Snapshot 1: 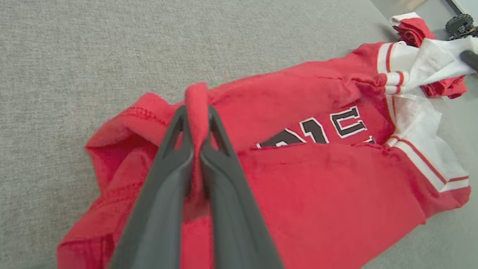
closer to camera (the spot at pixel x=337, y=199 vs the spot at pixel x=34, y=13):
The spot at pixel x=34, y=13
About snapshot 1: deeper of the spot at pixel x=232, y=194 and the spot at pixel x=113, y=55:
The spot at pixel x=113, y=55
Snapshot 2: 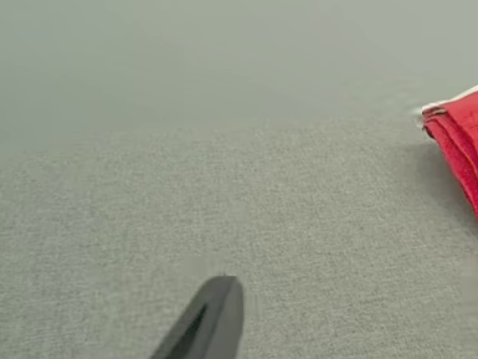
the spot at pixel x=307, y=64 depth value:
84.1 centimeters
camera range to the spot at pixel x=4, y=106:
82.0 centimeters
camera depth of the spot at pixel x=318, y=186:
37.9 centimeters
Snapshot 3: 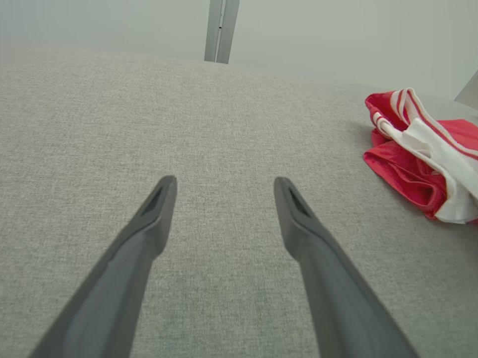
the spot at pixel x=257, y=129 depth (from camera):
26.5 centimeters
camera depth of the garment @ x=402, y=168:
25.2 centimeters
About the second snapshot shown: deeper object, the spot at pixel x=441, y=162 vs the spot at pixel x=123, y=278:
The spot at pixel x=441, y=162
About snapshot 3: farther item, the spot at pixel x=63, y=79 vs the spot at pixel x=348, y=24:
The spot at pixel x=348, y=24
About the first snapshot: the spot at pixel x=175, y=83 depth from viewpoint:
19.4 centimeters
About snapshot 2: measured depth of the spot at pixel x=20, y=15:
77.7 centimeters
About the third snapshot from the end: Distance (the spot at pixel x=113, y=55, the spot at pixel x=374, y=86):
24.4 centimeters
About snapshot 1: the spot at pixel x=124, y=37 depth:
18.2 centimeters
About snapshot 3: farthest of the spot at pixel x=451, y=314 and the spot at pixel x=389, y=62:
The spot at pixel x=389, y=62
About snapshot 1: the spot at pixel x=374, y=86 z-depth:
29.4 centimeters
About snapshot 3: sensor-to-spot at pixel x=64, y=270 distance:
13.6 centimeters
